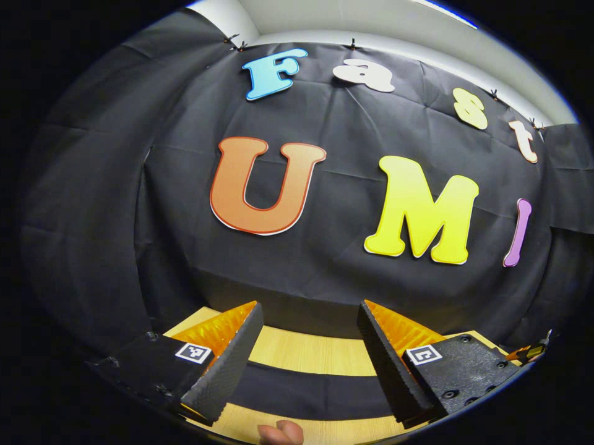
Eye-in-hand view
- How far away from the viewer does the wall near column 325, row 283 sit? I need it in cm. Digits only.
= 47.7
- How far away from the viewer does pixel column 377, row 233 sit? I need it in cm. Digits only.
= 46.3
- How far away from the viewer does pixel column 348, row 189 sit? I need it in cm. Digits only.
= 47.4
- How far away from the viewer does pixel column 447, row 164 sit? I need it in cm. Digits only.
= 43.6
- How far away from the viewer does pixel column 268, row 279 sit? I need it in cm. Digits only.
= 48.9
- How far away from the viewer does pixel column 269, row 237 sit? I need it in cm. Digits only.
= 49.2
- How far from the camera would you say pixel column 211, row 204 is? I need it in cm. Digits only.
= 50.6
